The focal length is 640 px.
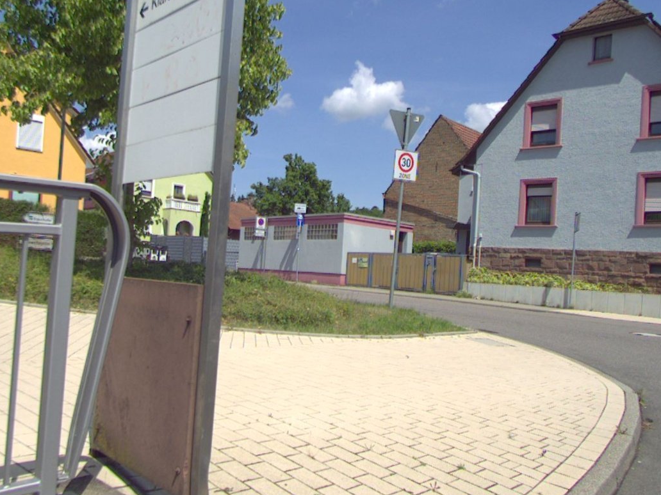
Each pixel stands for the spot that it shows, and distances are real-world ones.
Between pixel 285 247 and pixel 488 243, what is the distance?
37.1 ft

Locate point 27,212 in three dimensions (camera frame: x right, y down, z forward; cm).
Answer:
(-1119, -124, 2248)

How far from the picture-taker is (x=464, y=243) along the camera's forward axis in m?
29.2

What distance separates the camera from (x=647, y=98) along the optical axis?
2233cm

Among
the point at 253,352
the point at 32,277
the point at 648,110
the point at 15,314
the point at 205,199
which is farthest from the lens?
the point at 205,199

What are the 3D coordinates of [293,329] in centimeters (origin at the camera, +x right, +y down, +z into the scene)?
(-58, 120, 970)

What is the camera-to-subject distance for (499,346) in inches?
409

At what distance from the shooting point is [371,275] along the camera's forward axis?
94.5 feet

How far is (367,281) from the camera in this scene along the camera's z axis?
28992 millimetres

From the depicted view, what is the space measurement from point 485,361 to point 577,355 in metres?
2.78

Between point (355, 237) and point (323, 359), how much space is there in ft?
75.7

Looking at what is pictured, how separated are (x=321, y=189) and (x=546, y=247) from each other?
112 ft

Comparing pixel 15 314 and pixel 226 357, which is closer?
pixel 226 357

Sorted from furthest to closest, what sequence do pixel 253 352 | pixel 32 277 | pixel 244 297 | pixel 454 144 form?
1. pixel 454 144
2. pixel 244 297
3. pixel 253 352
4. pixel 32 277

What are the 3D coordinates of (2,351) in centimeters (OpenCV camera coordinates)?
(-324, 99, 596)

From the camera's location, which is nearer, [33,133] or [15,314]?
[15,314]

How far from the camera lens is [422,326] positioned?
36.3 ft

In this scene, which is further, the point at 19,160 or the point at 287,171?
the point at 287,171

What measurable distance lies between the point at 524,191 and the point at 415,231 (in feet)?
47.7

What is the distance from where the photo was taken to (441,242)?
35.8 metres

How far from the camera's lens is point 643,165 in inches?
879

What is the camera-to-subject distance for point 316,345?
850 cm

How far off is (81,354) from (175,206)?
1791 inches
